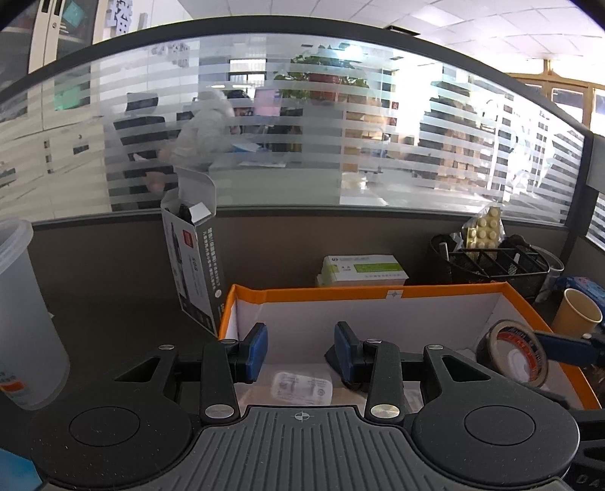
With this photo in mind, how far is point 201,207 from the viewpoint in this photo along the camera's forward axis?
24.7 centimetres

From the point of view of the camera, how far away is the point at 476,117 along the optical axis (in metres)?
0.28

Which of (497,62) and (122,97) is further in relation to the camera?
(497,62)

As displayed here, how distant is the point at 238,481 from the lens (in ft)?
0.13

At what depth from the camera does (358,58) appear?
0.799ft

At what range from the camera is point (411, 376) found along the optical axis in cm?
9.1

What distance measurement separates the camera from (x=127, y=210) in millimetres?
294

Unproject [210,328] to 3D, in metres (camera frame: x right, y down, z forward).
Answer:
(-0.109, 0.080, 0.314)

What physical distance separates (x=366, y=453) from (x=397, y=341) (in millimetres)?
245

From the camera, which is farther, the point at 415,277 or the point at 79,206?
the point at 415,277

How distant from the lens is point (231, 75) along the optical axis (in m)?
0.24

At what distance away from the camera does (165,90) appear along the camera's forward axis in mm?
235

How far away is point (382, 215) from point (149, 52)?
0.34m

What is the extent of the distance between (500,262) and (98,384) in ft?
1.46

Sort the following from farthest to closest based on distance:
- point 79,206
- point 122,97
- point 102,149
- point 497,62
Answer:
point 497,62 → point 79,206 → point 102,149 → point 122,97

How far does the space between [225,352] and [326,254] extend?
27.2 cm

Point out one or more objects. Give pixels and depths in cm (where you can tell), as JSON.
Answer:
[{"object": "orange box", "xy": [363, 291], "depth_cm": 24.0}, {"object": "white charger", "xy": [301, 388]}]

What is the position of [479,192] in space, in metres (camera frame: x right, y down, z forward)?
(0.253, -0.099, 0.340)
